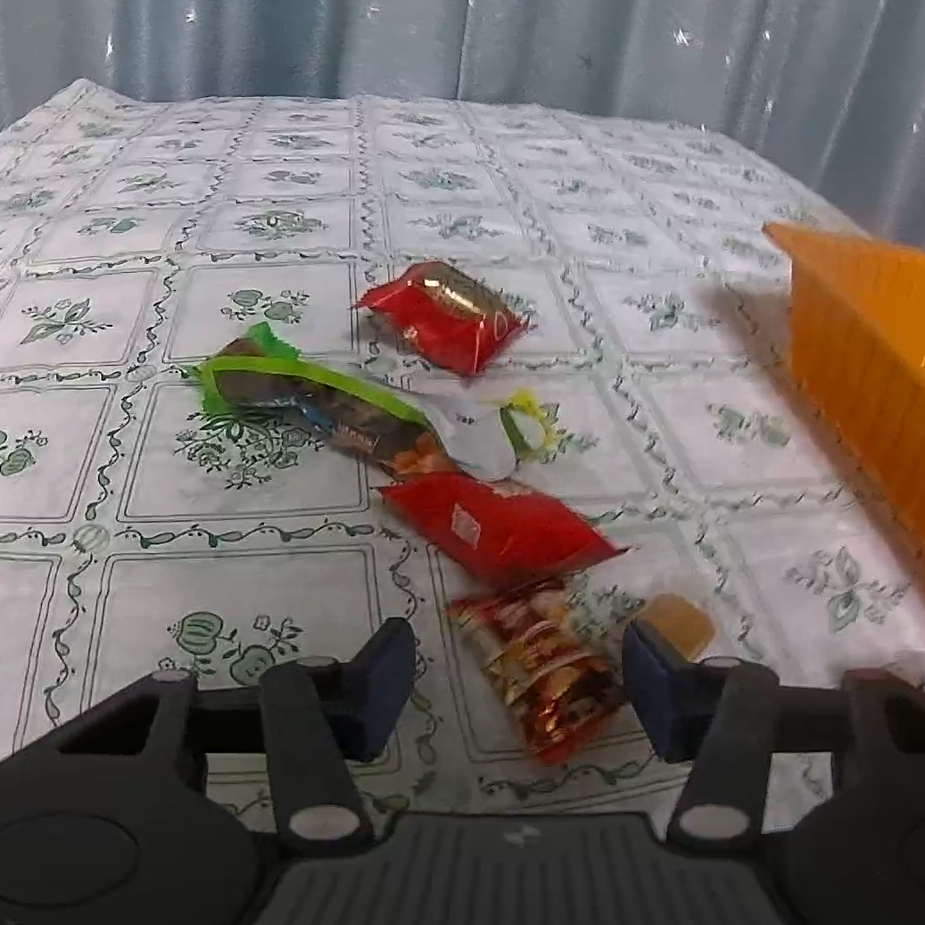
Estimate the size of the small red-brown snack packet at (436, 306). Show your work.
Physical size ≈ 5.0 cm
Edges: (399, 277), (496, 353)
Apparent size = sqrt((496 - 399)^2 + (353 - 277)^2) = 123 px
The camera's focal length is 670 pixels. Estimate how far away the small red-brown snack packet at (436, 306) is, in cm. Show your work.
Distance = focal length * physical size / apparent size = 670 * 5.0 / 123 = 27.2 cm
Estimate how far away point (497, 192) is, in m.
0.42
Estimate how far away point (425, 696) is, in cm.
16.6
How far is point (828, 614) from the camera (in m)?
0.21
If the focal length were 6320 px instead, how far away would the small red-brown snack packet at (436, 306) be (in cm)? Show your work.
Distance = focal length * physical size / apparent size = 6320 * 5.0 / 123 = 256.9 cm
